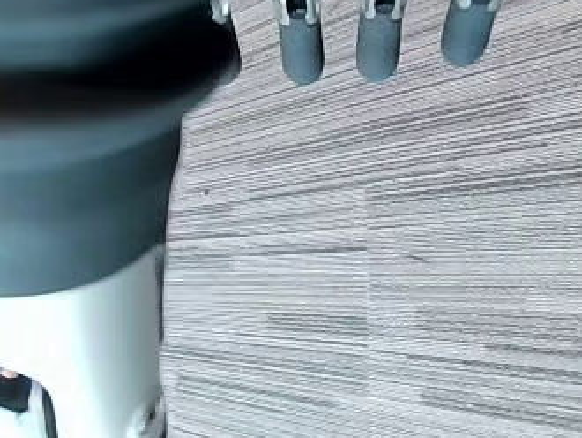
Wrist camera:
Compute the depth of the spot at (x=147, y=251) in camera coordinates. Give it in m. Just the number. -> 0.066
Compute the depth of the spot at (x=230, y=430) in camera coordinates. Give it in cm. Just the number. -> 93.0
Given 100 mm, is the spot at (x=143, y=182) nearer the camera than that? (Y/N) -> Y
